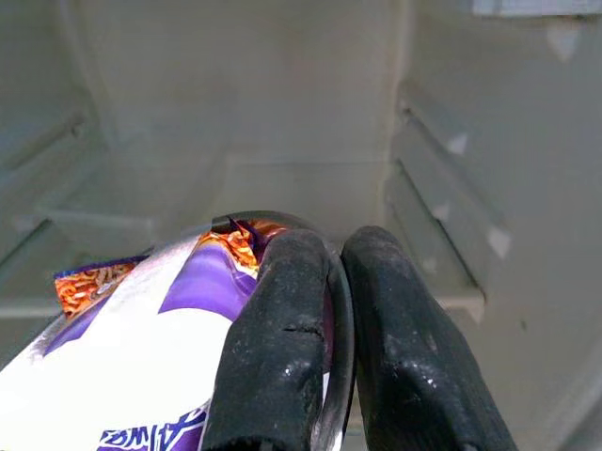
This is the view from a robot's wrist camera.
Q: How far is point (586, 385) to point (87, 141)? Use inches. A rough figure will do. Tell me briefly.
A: That's roughly 18 inches.
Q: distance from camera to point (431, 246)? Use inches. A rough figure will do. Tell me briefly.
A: Estimated at 13 inches.
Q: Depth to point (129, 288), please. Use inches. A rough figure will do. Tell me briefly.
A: Maybe 5 inches.
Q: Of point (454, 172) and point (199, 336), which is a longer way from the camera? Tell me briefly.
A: Point (454, 172) is farther.
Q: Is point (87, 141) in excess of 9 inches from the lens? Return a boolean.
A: True
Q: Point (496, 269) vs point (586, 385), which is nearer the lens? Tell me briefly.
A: Going with point (586, 385).
